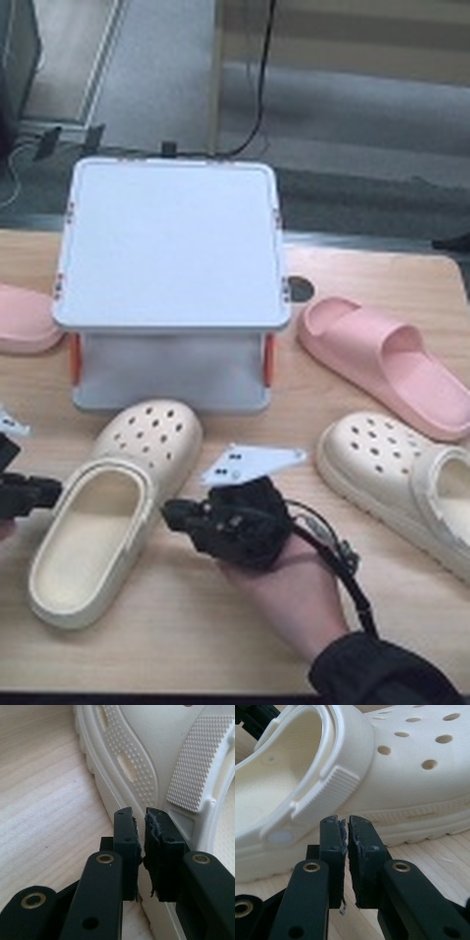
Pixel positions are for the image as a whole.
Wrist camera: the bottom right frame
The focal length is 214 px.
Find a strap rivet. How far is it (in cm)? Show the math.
Position in the image: (281, 837)
Edge pixels: (267, 837), (293, 837)
Size in the image = 293 - 267 = 26 px
True size ≈ 1.7 cm
Depth = focal length · true size / size in the image = 214 · 1.7 / 26 = 14.0 cm
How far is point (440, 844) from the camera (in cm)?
15.6
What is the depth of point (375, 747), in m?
0.13
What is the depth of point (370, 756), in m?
0.12
